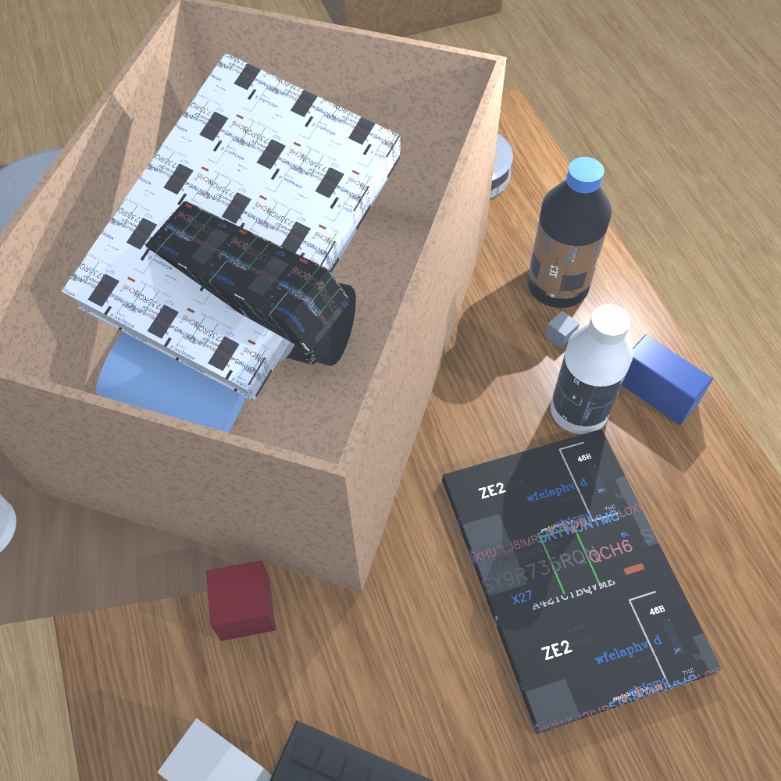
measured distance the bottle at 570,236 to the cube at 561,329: 93 mm.
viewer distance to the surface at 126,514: 714 mm.
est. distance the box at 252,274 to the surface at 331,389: 230 mm.
